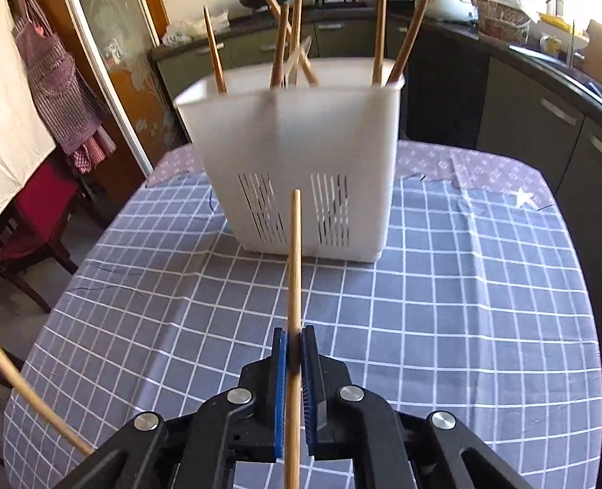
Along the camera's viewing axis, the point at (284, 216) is 0.230 m out.
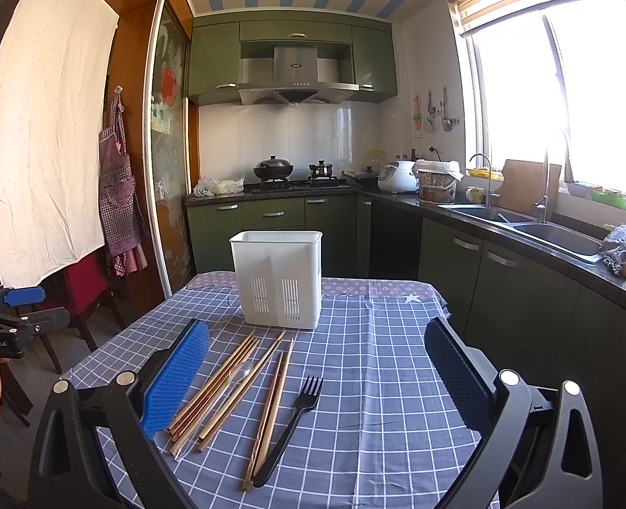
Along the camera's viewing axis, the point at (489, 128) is 1.294 m out.
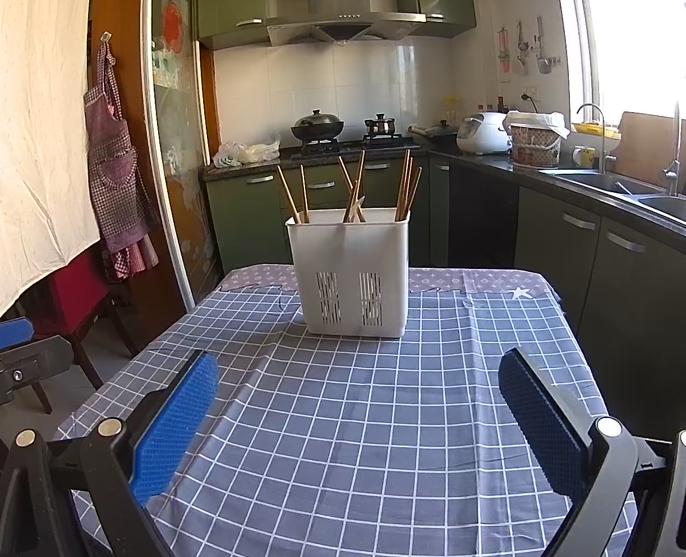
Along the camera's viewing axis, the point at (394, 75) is 2.101 m out.
